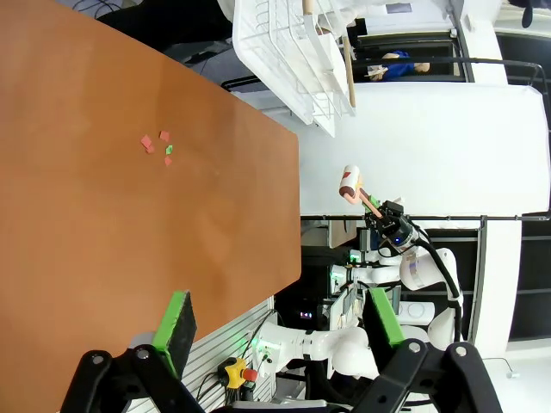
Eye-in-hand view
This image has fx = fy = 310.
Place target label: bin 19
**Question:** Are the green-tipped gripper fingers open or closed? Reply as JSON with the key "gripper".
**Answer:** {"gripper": "open"}

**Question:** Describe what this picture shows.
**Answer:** A gripper with green-tipped fingers is over an orange-brown table with a few small red and green pieces on it, while another robot arm holds a cylindrical object in front of a white surface.

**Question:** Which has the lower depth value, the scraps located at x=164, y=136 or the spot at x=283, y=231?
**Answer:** The scraps located at x=164, y=136.

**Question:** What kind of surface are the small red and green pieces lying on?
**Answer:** They are lying on a plain orange-brown tabletop.

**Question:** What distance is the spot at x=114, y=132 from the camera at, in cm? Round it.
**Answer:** About 43 cm.

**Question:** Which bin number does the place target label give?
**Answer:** Bin 19

